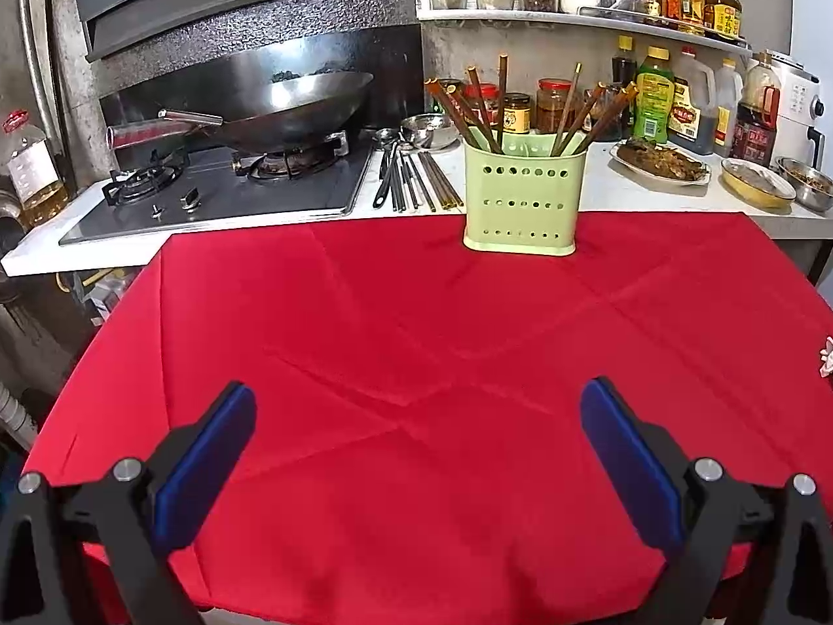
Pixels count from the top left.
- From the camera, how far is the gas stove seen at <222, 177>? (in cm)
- 76.1 centimetres.
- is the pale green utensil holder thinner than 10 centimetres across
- No.
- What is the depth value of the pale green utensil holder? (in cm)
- 43.9 centimetres.
